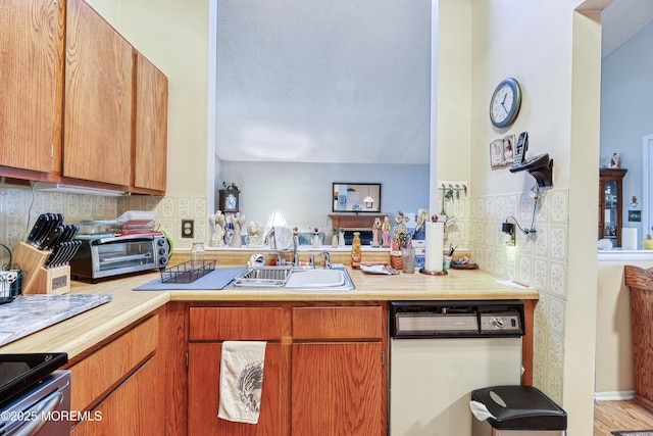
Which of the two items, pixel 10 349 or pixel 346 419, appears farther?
pixel 346 419

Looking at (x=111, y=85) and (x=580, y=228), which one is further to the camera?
(x=111, y=85)

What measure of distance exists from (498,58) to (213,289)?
1.86 meters

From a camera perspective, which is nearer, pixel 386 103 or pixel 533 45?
pixel 533 45

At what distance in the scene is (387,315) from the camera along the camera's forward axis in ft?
4.09

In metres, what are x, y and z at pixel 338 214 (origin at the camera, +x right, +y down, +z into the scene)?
(0.25, -0.07, 6.14)

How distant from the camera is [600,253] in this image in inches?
72.6

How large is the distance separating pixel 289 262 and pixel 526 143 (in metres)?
1.39

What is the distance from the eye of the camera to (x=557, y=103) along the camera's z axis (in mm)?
1147

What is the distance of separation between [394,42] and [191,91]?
2.05m

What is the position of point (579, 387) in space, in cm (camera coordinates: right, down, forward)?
(98, 66, 111)

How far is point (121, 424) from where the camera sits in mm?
934

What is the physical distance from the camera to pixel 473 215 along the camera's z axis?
1806mm

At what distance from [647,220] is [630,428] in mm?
1788

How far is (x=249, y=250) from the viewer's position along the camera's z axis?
179 centimetres

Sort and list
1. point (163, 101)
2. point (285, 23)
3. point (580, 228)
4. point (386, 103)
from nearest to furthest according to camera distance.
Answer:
point (580, 228), point (163, 101), point (285, 23), point (386, 103)

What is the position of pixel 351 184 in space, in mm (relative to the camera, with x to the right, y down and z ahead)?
(554, -746, 6363)

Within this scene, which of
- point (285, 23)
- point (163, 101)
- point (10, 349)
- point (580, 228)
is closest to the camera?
point (10, 349)

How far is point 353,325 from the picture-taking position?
4.02 ft

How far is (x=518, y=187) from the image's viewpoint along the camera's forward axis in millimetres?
1363

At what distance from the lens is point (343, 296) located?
121cm

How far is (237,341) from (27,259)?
0.84 m

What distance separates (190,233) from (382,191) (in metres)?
5.12
